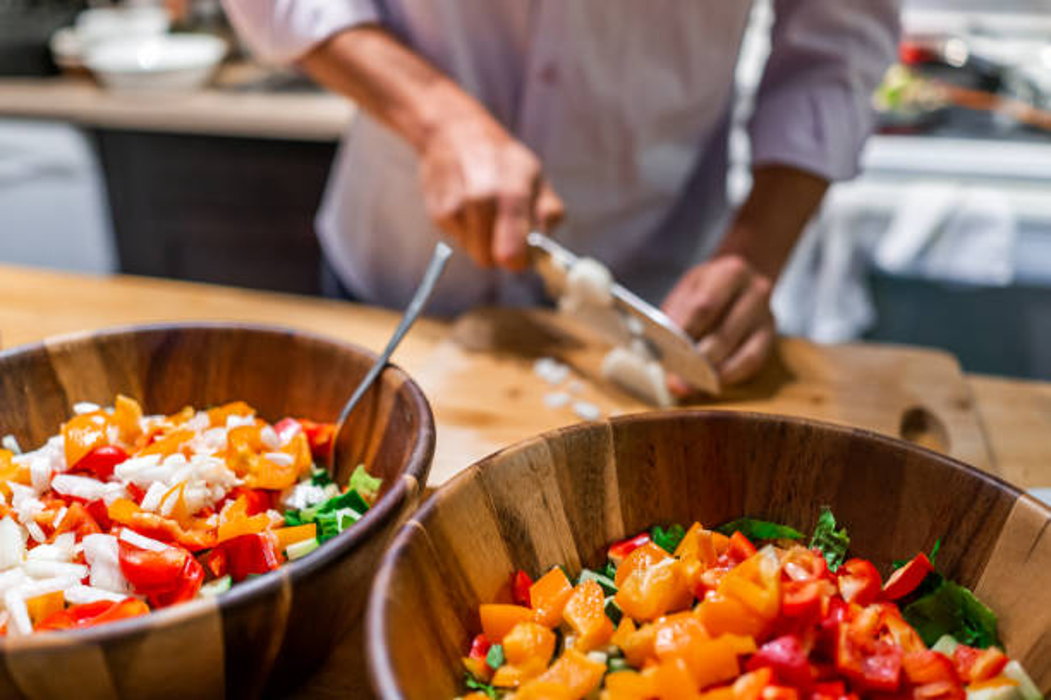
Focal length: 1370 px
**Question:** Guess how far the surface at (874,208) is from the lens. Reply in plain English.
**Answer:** The z-distance from the camera to the surface at (874,208) is 147.8 centimetres.

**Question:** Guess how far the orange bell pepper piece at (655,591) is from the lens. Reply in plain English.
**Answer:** The z-distance from the camera to the orange bell pepper piece at (655,591) is 61.5 centimetres.

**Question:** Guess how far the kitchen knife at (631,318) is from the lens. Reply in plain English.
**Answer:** The z-distance from the camera to the kitchen knife at (631,318) is 90.2 centimetres.

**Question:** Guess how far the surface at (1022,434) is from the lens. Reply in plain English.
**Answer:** The z-distance from the camera to the surface at (1022,434) is 86.1 centimetres.

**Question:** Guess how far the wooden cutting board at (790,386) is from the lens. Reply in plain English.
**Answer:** The z-distance from the camera to the wooden cutting board at (790,386) is 92.1 centimetres.

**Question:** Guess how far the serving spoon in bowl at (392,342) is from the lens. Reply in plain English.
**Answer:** The z-distance from the camera to the serving spoon in bowl at (392,342) is 73.9 centimetres.

